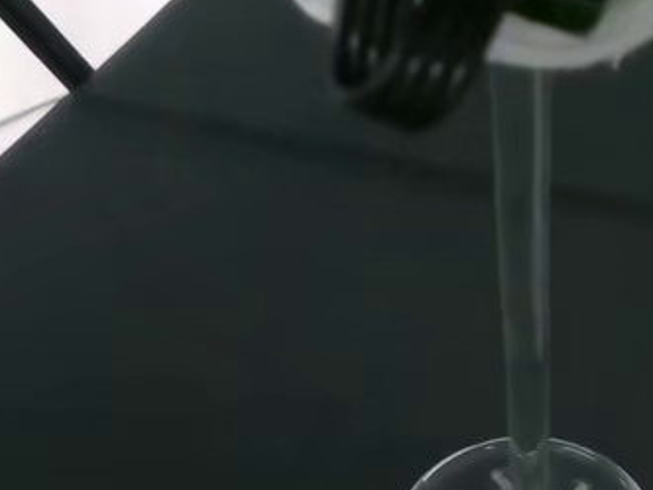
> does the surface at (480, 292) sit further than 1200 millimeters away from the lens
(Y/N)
N.
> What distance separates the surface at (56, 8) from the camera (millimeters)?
The depth is 2205 millimeters.
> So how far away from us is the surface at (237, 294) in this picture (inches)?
Looks like 20.4 inches.
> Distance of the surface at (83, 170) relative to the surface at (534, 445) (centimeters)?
Around 34.8 centimeters.
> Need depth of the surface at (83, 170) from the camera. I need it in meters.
The depth is 0.603 meters.
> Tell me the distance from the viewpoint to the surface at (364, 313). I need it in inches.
I'd estimate 19.6 inches.
